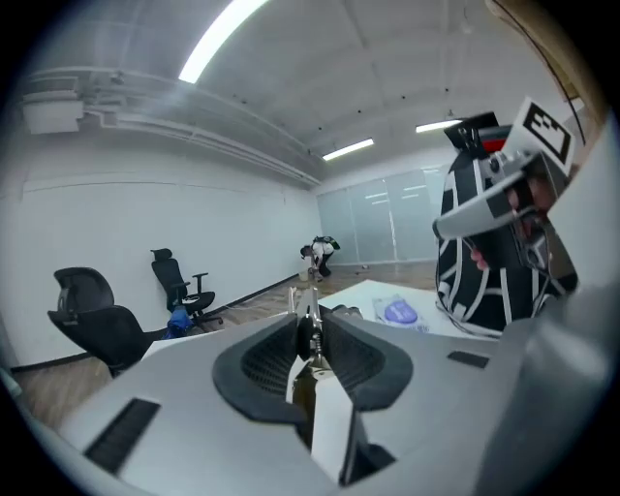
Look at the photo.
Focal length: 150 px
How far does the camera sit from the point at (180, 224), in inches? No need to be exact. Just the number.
67

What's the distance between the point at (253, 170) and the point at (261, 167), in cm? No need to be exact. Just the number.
30

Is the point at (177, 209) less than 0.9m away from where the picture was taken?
No

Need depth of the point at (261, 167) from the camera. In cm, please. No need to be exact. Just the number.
313

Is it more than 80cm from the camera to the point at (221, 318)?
Yes

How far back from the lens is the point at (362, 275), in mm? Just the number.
3284

